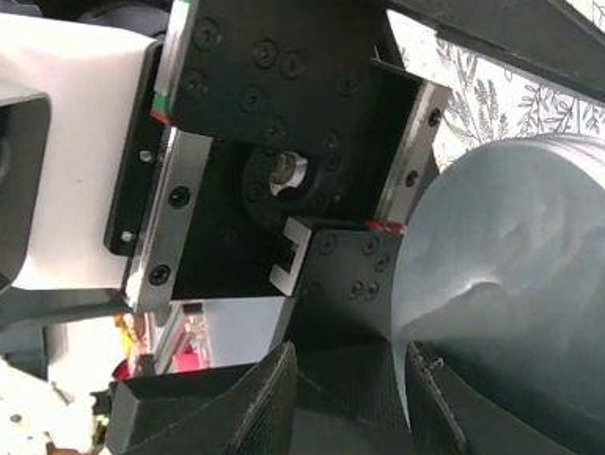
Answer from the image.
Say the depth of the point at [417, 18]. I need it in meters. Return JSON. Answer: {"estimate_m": 0.128}
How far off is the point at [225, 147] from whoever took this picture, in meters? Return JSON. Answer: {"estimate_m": 0.153}
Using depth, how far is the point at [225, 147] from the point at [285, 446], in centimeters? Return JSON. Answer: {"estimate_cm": 7.1}
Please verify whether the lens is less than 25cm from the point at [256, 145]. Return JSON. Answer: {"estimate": true}
